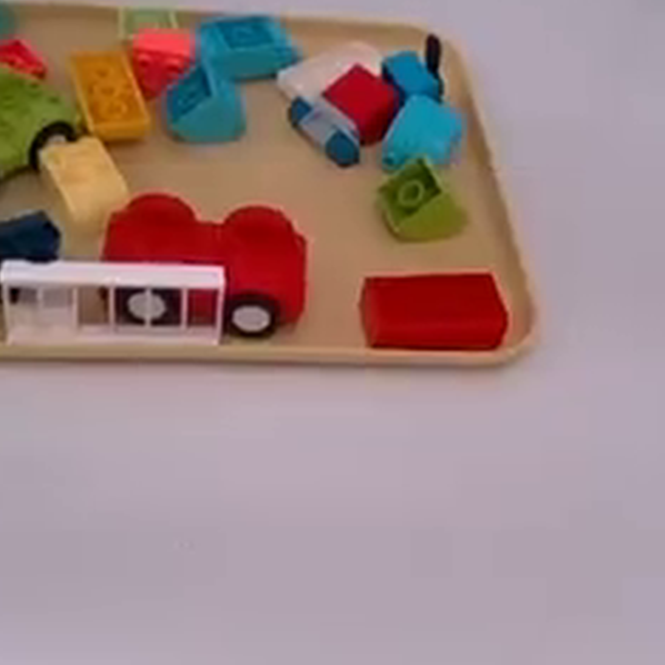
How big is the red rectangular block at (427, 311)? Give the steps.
Real size ≈ 6.9 cm
Endpoints: (363, 311), (507, 311)
Size in pixels = 507 - 363 = 144 px
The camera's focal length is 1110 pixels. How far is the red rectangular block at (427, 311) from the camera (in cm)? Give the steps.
Distance from the camera = focal length × real size / size in pixels = 1110 × 6.9 / 144 = 53.2 cm
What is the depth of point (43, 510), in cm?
45.7
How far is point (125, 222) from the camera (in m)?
0.521
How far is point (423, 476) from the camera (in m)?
0.491
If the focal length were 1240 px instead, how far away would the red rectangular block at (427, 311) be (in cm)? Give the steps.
Distance from the camera = focal length × real size / size in pixels = 1240 × 6.9 / 144 = 59.4 cm
